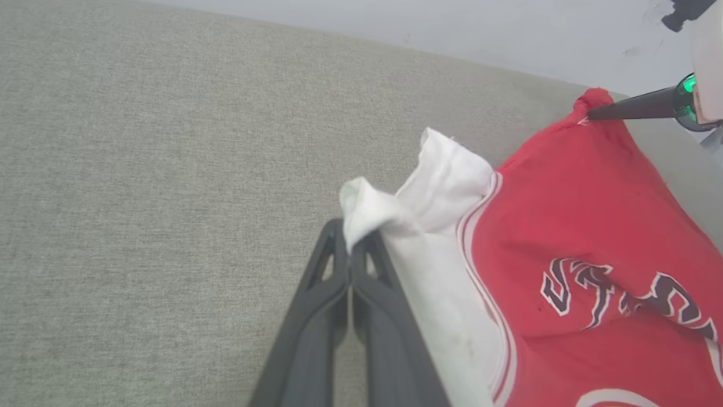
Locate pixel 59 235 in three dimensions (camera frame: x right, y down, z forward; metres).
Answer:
(-0.163, 0.018, 0.202)

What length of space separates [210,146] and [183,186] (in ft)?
0.132

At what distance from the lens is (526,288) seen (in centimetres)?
26.0

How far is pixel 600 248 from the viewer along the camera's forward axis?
28.1 cm

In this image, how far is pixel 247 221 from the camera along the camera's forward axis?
0.240 m

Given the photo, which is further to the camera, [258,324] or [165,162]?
[165,162]

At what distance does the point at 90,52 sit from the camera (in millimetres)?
300

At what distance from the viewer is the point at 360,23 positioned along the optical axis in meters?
0.610

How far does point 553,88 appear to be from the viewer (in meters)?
0.519

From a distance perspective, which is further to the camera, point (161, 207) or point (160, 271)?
point (161, 207)

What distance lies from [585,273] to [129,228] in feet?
1.012

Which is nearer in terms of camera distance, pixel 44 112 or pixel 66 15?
pixel 44 112

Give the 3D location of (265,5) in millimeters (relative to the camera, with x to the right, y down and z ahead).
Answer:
(-142, -292, 559)

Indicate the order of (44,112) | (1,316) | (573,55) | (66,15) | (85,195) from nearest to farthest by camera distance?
1. (1,316)
2. (85,195)
3. (44,112)
4. (66,15)
5. (573,55)

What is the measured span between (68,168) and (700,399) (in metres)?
0.446

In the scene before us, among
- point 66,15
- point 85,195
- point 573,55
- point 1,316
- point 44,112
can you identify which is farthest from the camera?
point 573,55

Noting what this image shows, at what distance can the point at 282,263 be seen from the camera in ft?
0.754

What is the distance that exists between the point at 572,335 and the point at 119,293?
28.1cm

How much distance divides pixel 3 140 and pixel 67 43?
0.120 meters

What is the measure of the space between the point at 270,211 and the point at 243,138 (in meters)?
0.068

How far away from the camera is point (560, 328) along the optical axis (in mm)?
254

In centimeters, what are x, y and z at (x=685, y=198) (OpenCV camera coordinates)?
(37.9, -0.6, 43.3)

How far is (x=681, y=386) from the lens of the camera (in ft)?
0.845
